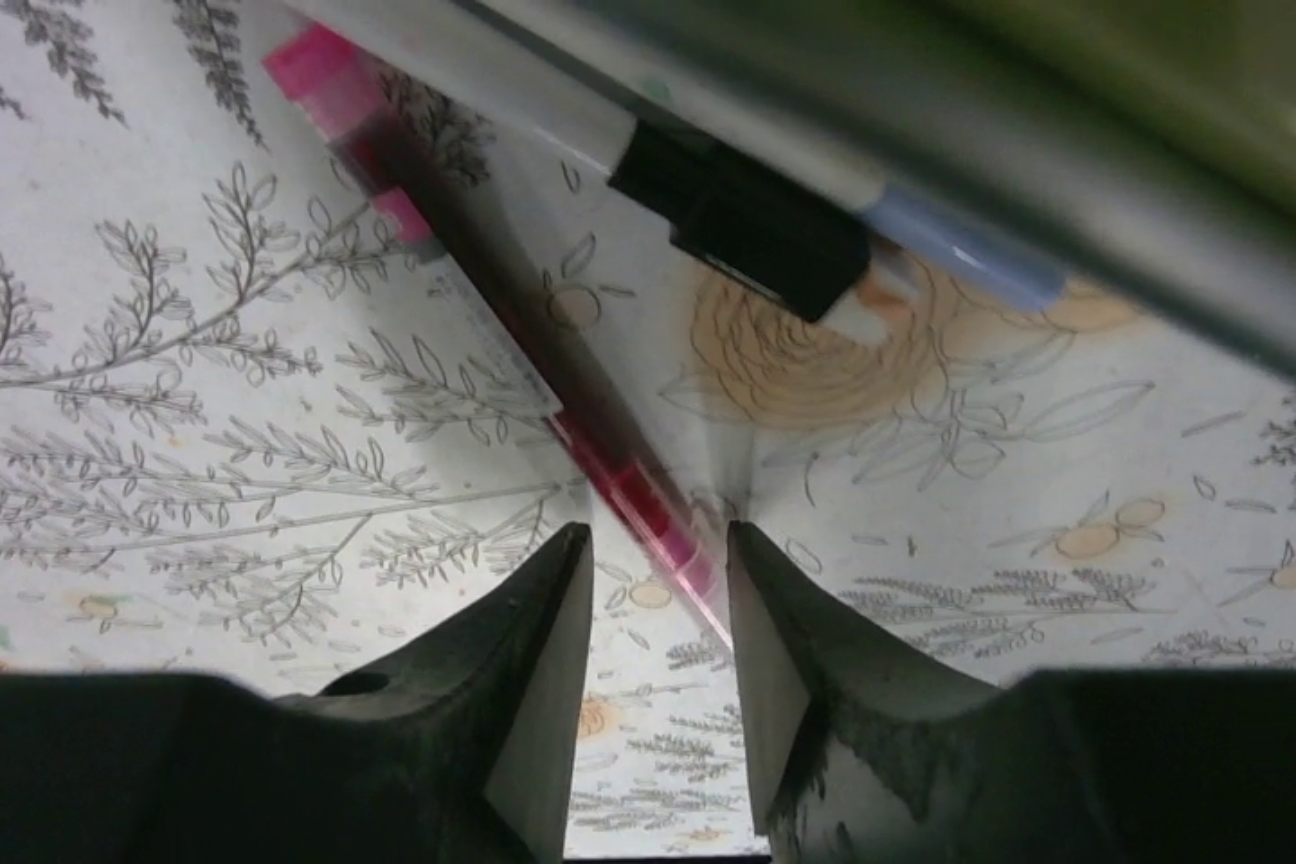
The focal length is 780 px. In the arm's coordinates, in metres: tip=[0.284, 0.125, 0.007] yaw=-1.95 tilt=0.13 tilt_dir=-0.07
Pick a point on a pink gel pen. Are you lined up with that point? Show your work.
Pink gel pen: at (319, 67)
Where the gripper would land: (658, 536)
Offset right in the image ≈ -0.039 m
Offset up in the image ≈ 0.087 m
Image right, in the arm's axes = (cos(yaw), sin(yaw)) = (cos(-1.95), sin(-1.95)) = (-0.370, -0.929)
Image up, in the arm's axes = (-sin(yaw), cos(yaw)) = (0.929, -0.370)
Move = offset right × image right + offset up × image up = -0.039 × (-0.370, -0.929) + 0.087 × (0.929, -0.370) = (0.095, 0.004) m
New position = tip + move = (0.284, 0.125) + (0.095, 0.004) = (0.379, 0.129) m
Distance to move = √(0.095² + 0.004²) = 0.095 m
Lined up (within 0.02 m)? 0.095 ≥ 0.02, so no
